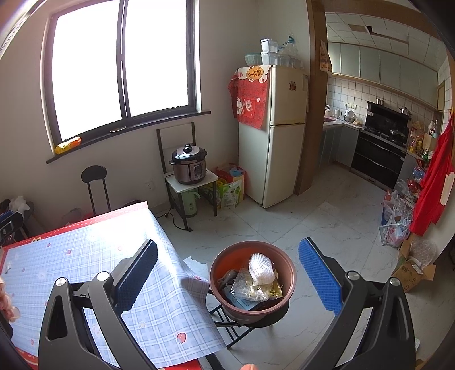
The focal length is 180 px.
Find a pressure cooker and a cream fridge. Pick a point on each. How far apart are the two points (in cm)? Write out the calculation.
Pressure cooker: at (188, 164), depth ≈ 126.9 cm
Cream fridge: at (277, 137), depth ≈ 135.8 cm
Difference in the image plane ≈ 74.2 cm
Depth difference = 135.8 - 126.9 = 8.9 cm
Total distance = √(difference in the image plane² + depth difference²) = √(74.2² + 8.9²) = 74.7 cm
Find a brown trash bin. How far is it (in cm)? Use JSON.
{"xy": [253, 306], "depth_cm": 43.5}
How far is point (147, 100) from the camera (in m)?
1.315
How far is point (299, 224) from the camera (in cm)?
155.4
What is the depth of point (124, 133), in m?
1.180
